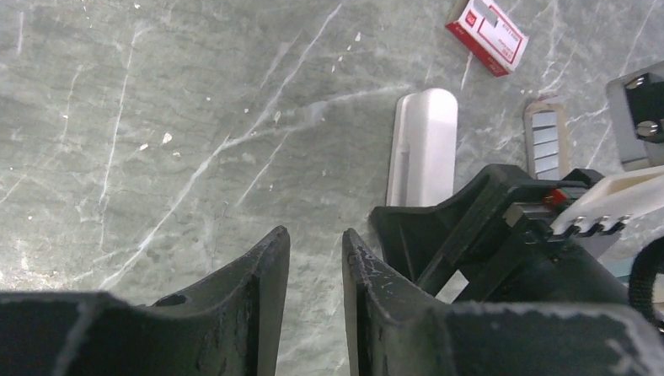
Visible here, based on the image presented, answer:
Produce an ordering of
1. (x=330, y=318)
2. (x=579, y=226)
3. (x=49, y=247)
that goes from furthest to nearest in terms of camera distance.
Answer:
(x=330, y=318), (x=49, y=247), (x=579, y=226)

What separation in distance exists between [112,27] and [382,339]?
212 millimetres

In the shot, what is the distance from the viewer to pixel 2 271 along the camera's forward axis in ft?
0.58

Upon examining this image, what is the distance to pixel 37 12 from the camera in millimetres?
177

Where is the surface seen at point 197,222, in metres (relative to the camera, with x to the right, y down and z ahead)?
(-0.080, 0.021, 0.216)

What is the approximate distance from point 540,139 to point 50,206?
374 millimetres

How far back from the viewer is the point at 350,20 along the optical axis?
0.25 metres

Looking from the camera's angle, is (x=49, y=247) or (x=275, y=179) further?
(x=275, y=179)

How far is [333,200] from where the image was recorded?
0.836 ft

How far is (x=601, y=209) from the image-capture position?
0.492 ft

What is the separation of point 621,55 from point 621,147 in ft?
1.13

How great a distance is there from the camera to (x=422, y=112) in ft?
0.78

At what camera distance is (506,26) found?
294mm

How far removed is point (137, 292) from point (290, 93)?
0.15 metres

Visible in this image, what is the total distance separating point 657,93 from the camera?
0.443 ft

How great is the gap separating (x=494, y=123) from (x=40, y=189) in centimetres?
32.6

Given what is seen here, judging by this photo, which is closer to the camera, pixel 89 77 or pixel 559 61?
pixel 89 77

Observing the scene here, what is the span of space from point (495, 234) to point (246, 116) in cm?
15.5

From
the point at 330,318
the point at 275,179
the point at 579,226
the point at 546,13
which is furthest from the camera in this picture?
the point at 546,13

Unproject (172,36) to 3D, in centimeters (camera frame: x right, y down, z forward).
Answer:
(-9.0, -8.5, 20.4)

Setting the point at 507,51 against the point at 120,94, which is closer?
the point at 120,94

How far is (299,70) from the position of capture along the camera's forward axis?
0.24 m

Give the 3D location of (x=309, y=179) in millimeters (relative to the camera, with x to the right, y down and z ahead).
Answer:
(-15, -6, 246)
